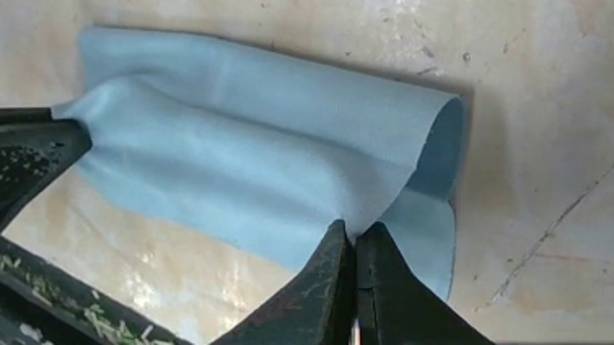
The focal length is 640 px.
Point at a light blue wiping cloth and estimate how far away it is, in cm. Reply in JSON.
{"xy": [253, 147], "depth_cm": 16.6}
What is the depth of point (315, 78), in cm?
16.0
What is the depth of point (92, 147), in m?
0.207
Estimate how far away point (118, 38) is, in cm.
20.0
